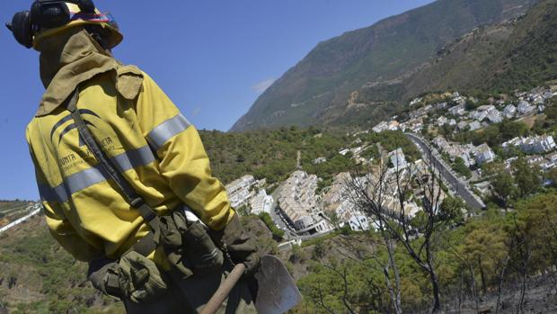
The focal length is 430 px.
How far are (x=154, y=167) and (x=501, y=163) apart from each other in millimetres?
55683

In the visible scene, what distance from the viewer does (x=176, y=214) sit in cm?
160

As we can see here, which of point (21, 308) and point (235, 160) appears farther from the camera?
point (235, 160)

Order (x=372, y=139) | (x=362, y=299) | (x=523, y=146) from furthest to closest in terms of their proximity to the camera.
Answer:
(x=372, y=139) > (x=523, y=146) > (x=362, y=299)

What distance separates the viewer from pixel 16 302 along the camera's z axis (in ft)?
113

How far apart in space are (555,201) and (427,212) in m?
22.1

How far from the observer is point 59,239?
1.87 meters

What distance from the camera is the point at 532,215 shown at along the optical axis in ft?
65.4

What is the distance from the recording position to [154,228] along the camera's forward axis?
1624 millimetres

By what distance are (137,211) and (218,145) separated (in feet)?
233

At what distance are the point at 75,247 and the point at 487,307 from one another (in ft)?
12.3

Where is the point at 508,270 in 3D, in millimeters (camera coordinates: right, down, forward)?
(7854, 3858, 14562)

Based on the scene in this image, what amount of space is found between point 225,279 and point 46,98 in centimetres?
99

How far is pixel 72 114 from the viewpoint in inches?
64.2

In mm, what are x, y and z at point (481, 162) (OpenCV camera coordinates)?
(26758, 712, 56438)

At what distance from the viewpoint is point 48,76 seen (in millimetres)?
1846

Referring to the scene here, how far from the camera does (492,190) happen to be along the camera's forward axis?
4153cm

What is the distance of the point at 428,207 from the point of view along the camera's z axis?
358 centimetres

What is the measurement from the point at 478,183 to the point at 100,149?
176 feet

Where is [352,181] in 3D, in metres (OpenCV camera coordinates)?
(0.78, 0.25, 4.48)

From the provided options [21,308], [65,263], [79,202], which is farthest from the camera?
[65,263]

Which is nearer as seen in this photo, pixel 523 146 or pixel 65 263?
pixel 65 263

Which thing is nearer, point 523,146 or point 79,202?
point 79,202
